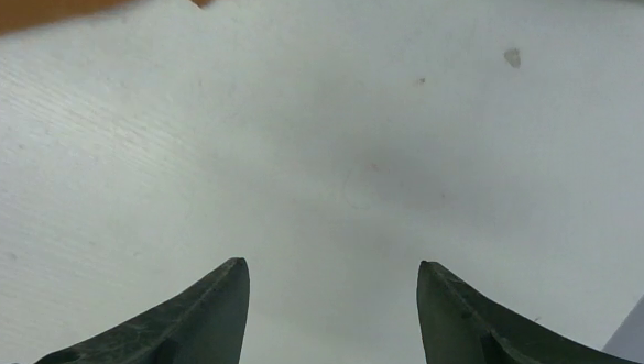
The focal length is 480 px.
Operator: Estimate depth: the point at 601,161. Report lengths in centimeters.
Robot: 29 cm.
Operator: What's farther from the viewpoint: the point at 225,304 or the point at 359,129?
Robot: The point at 359,129.
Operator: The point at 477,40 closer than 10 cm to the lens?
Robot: Nope.
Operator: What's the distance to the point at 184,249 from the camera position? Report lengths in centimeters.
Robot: 27 cm.
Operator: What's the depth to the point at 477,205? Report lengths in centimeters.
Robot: 29 cm.
